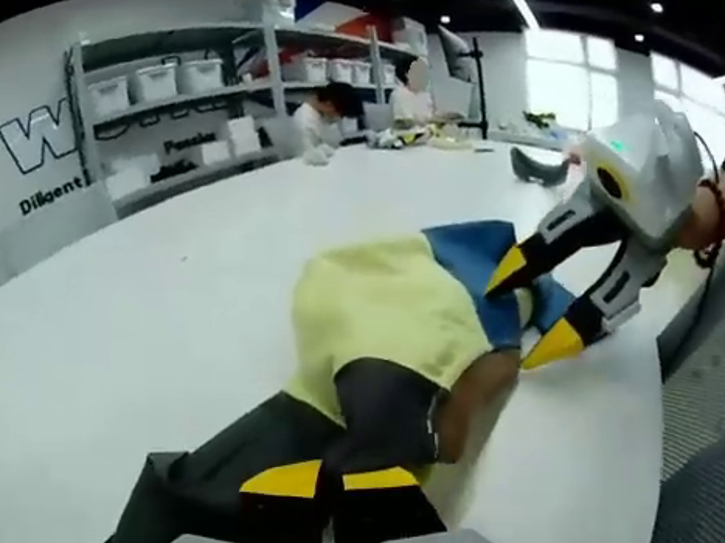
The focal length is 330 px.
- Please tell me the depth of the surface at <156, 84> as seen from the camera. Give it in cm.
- 155.7 centimetres or so.
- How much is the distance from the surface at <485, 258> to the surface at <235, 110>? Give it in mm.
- About 3095 millimetres, straight-line.
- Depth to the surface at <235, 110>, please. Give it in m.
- Roughly 2.696 metres from the viewpoint.
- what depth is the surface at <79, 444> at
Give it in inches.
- Estimated at 6.0 inches.
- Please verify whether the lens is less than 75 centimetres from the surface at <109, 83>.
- nope
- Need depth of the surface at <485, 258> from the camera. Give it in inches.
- Approximately 13.2 inches.
